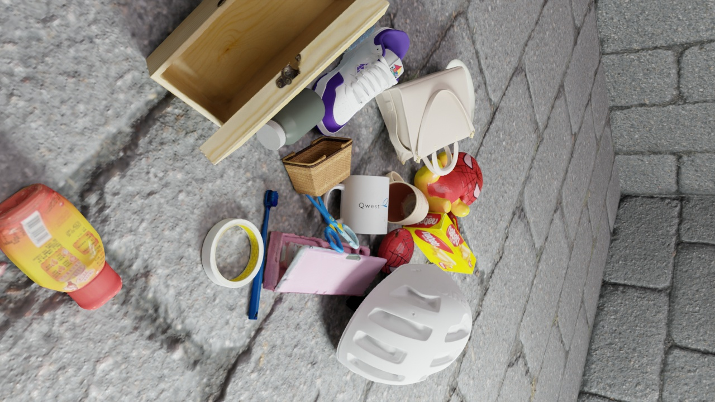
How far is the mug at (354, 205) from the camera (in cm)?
88.0
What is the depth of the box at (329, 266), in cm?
82.6
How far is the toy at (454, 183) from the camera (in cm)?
114.1
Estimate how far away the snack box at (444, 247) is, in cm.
112.0
